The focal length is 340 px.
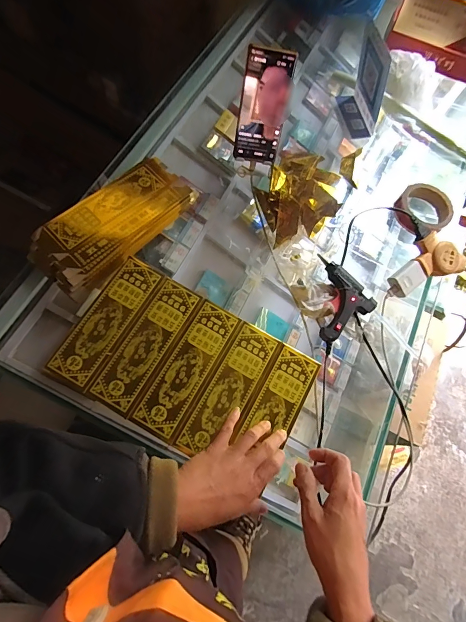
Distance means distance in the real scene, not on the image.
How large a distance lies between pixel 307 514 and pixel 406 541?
1.145 m

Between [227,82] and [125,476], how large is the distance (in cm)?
77.3

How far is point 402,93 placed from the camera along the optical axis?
28.17 inches

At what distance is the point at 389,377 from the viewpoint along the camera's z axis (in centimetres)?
53.1

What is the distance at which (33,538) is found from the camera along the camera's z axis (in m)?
0.260

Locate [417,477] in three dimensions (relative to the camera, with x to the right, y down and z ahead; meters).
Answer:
(0.686, 0.618, 1.280)

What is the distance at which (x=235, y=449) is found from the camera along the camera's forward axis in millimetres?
406

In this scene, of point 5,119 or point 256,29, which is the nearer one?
point 256,29

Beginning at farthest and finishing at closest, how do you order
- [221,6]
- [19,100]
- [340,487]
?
[19,100] > [221,6] > [340,487]

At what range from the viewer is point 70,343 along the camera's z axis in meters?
0.461

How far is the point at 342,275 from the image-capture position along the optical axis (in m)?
0.555

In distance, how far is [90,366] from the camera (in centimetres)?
45.5

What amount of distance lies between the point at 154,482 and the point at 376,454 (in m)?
0.332

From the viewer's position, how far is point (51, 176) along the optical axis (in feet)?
4.743

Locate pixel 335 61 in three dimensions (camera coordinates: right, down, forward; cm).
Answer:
(26.5, -64.4, 89.0)

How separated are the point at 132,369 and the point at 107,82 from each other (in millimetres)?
1143

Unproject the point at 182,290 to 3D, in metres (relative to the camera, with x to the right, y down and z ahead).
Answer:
(-0.074, -0.029, 0.503)

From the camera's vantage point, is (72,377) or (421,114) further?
(421,114)

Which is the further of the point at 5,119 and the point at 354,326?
the point at 5,119

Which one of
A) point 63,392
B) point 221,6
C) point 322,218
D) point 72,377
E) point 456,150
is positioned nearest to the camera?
point 72,377

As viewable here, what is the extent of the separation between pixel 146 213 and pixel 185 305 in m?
0.169

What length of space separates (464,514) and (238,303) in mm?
1249

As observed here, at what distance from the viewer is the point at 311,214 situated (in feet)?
1.976
